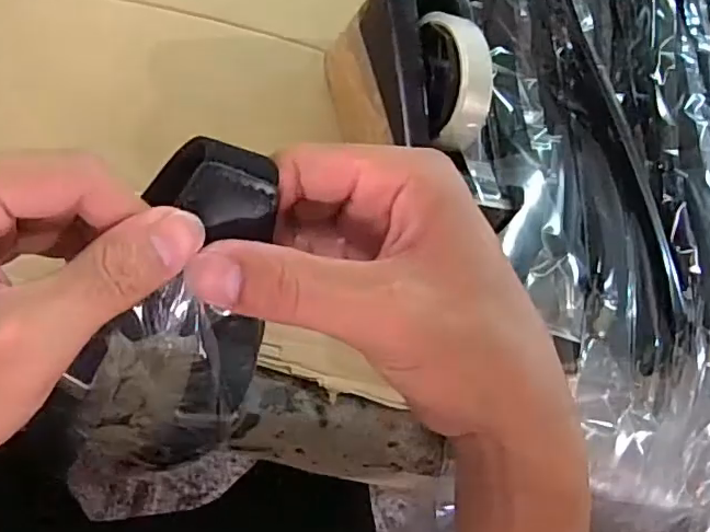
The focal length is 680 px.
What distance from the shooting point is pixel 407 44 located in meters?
0.427

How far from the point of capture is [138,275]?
183 mm

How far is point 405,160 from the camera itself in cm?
21.5

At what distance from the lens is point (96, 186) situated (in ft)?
0.596

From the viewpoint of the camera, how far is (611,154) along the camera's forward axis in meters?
0.511

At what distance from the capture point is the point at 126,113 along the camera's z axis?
420 millimetres

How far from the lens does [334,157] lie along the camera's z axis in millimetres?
218
